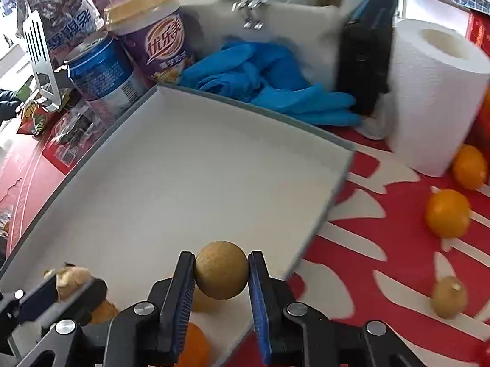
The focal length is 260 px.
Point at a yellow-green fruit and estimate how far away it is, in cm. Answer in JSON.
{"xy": [222, 272], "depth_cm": 10.5}
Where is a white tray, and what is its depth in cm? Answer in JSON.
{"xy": [191, 169], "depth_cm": 22.2}
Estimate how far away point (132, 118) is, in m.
0.25
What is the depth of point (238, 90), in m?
0.22
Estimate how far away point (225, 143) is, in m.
0.23
